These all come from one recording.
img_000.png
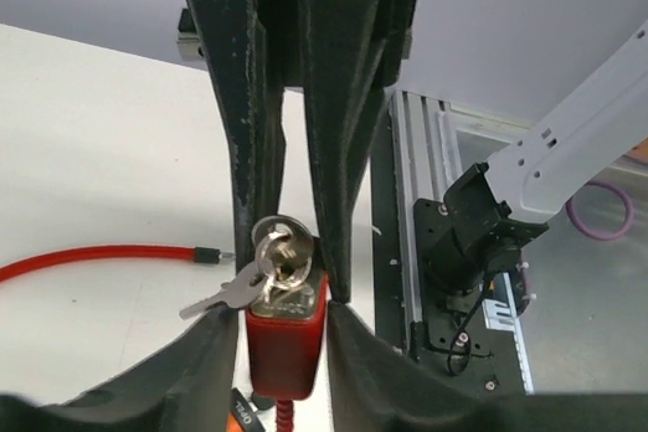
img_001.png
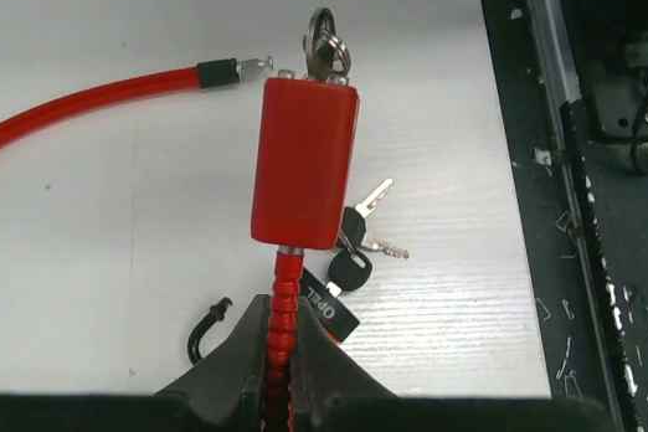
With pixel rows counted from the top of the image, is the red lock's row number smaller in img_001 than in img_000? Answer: yes
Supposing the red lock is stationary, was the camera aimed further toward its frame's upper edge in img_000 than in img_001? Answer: yes
